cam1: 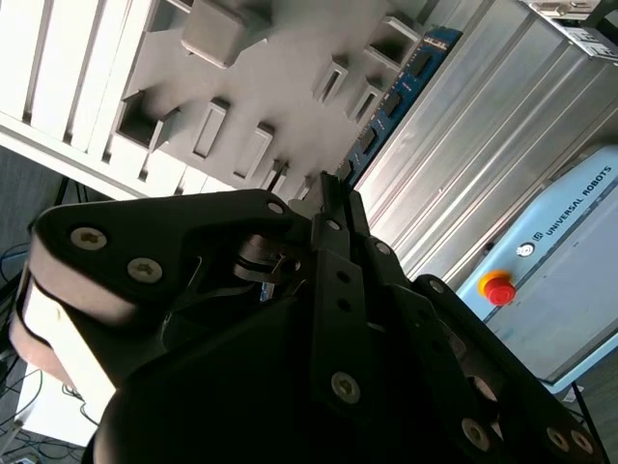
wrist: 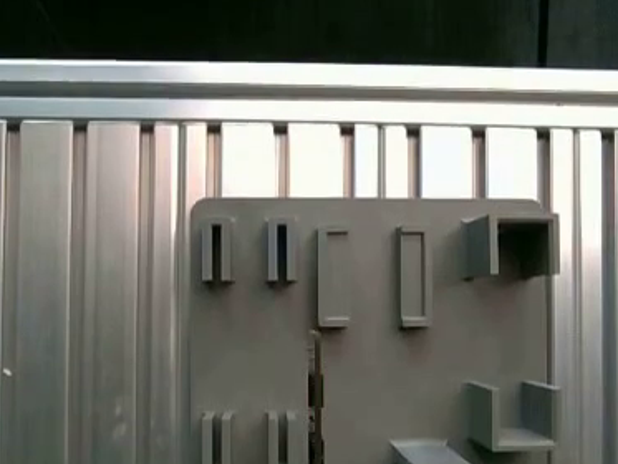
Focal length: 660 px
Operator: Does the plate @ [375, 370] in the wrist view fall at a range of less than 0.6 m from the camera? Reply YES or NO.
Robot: YES
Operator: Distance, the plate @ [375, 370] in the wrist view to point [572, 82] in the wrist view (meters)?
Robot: Close to 0.210 m.
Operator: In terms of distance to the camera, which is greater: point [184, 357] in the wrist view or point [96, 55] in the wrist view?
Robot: It's point [96, 55] in the wrist view.
